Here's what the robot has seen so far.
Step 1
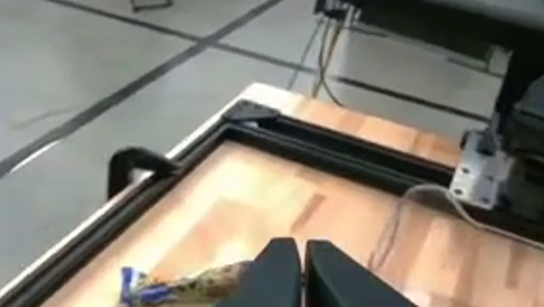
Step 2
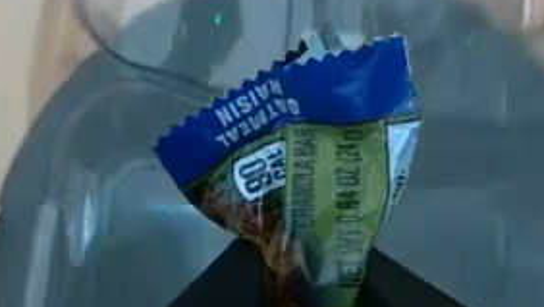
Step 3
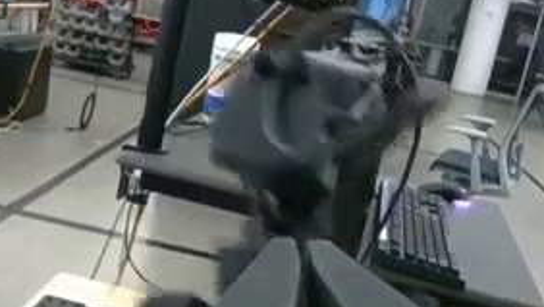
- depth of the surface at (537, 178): 4.9 meters.
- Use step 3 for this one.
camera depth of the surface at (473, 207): 1.5 meters.
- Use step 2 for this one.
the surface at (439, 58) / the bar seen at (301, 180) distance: 0.3 meters.
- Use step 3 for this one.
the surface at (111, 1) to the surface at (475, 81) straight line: 3.0 meters.
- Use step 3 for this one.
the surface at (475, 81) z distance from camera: 4.9 meters.
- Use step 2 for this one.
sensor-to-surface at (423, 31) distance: 0.4 meters.
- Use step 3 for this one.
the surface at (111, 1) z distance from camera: 5.1 meters.
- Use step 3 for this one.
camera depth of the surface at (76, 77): 5.6 meters.
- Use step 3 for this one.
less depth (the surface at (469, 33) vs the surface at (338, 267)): The surface at (338, 267).
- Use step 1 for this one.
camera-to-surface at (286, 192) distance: 0.7 meters.
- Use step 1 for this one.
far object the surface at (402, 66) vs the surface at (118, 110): The surface at (402, 66).
